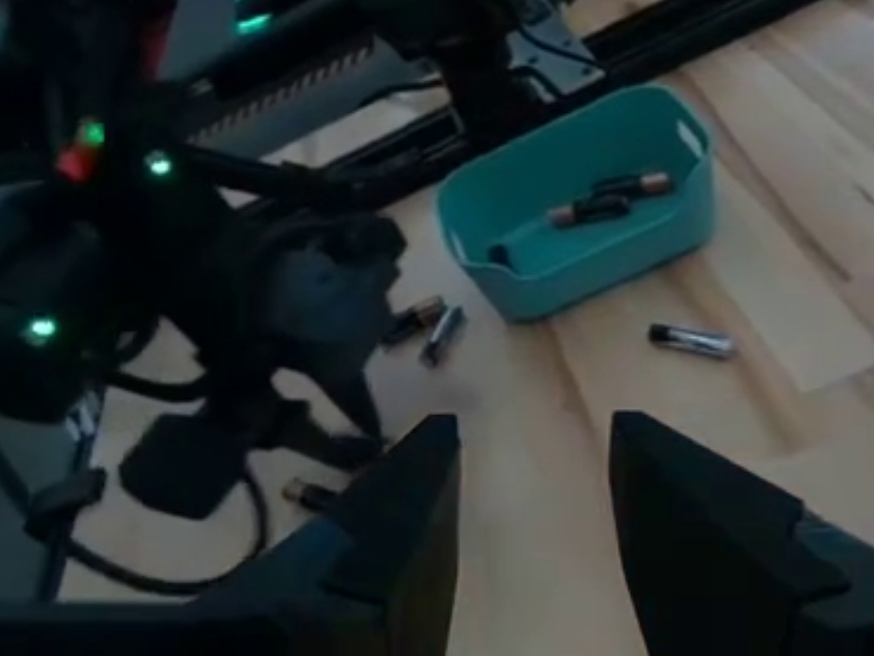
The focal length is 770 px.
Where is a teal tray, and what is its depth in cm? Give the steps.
Location: (638, 133)
Edge pixels: (459, 261), (708, 146)
Apparent size = √((708 - 459)² + (261 - 146)²) = 274 px
Real size ≈ 15.9 cm
Distance = focal length · real size / apparent size = 770 · 15.9 / 274 = 44.7 cm
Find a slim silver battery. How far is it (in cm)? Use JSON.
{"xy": [707, 342], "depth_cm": 38.0}
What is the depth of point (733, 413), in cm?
35.6
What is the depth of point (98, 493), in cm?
50.4
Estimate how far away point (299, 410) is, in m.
0.37
